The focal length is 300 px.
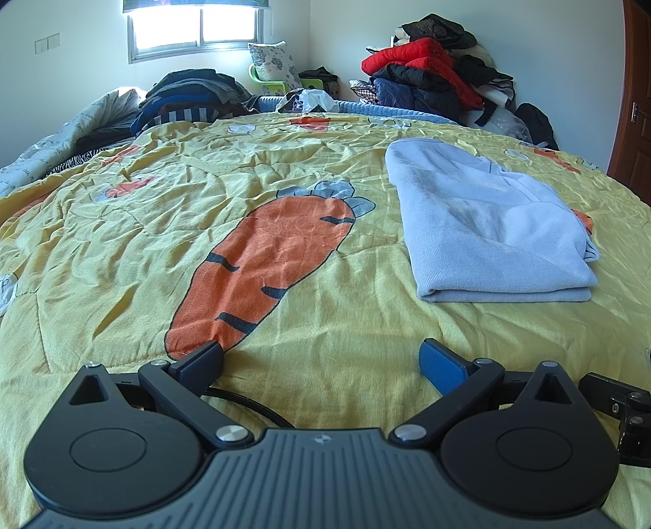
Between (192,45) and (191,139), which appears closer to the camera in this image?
(191,139)

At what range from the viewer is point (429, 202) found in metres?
0.21

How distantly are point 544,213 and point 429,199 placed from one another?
9.8 centimetres

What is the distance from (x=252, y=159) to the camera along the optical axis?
360 millimetres

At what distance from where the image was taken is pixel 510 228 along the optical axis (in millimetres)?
205

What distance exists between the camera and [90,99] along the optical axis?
1259mm

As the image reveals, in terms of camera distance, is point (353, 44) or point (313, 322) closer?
point (313, 322)

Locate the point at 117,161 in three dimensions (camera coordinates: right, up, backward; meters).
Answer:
(-0.359, 0.193, -0.423)

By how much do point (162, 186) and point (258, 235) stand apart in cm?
17.6

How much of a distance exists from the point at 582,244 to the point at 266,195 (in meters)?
0.28

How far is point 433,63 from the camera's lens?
3.938 ft

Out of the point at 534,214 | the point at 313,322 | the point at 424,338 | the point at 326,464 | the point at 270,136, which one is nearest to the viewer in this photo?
the point at 326,464

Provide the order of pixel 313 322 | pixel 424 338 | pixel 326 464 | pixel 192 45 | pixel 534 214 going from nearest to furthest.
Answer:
pixel 326 464, pixel 424 338, pixel 313 322, pixel 534 214, pixel 192 45

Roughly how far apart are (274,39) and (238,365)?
280.5cm

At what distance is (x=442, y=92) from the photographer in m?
1.27

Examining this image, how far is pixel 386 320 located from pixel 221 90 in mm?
729

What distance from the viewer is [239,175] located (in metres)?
0.33

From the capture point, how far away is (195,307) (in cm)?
16.8

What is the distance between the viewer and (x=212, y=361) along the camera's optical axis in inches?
4.91

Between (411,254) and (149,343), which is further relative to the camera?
(411,254)

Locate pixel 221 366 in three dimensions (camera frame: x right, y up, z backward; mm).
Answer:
(-47, -45, -134)

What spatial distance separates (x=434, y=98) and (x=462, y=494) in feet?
5.33

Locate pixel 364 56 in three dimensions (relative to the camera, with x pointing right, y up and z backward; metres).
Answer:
(0.359, 1.778, -2.055)
